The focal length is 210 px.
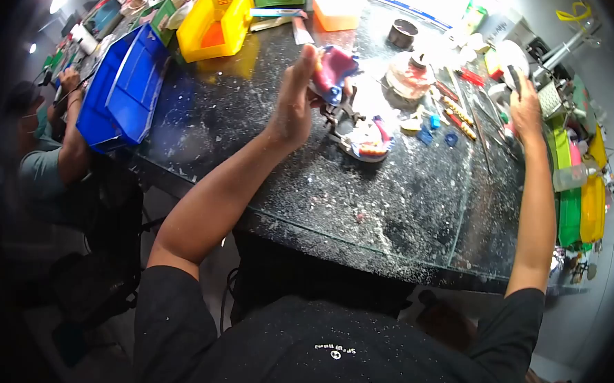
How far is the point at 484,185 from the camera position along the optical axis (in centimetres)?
27.4

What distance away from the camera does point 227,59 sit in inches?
12.16

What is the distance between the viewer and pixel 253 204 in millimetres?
281

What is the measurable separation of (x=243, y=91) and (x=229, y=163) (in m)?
0.146

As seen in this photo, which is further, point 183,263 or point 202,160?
point 202,160

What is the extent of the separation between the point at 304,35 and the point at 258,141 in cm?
24.3

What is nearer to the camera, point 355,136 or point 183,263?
point 183,263

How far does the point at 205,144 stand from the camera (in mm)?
291

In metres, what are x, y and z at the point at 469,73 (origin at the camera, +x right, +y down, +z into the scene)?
(0.330, -0.240, 0.288)

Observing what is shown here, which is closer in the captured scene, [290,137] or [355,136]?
[290,137]

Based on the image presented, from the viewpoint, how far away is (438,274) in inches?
10.32

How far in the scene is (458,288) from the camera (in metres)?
0.256

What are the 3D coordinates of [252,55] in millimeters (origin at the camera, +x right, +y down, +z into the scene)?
(-100, -238, 309)

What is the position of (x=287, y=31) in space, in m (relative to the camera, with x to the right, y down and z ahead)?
(-0.042, -0.301, 0.316)

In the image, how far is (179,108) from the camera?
300 mm

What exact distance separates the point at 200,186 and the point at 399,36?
402 millimetres

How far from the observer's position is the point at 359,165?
28.3 cm

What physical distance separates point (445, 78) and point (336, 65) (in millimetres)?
276

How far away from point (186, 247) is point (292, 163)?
17.8cm

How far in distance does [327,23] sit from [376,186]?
1.044ft

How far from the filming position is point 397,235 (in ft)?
0.885
